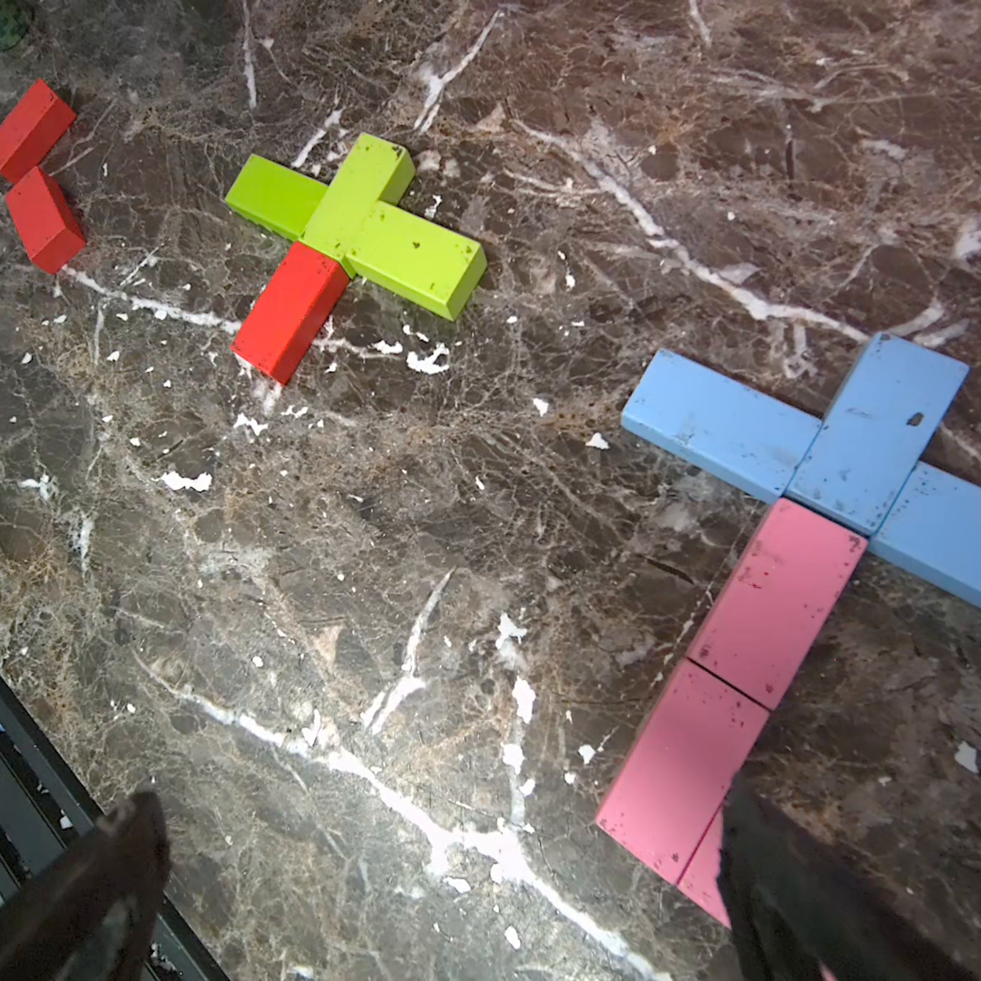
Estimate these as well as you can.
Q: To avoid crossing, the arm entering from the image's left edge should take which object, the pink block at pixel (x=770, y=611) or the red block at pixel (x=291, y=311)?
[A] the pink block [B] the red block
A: [B]
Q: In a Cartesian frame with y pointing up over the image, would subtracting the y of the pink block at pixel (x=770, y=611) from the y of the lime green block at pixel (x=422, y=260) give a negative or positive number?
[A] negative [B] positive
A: [B]
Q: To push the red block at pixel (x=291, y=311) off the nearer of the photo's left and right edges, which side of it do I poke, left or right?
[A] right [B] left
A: [A]
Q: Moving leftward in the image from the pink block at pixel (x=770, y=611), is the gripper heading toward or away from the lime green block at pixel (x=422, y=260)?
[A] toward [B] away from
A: [A]
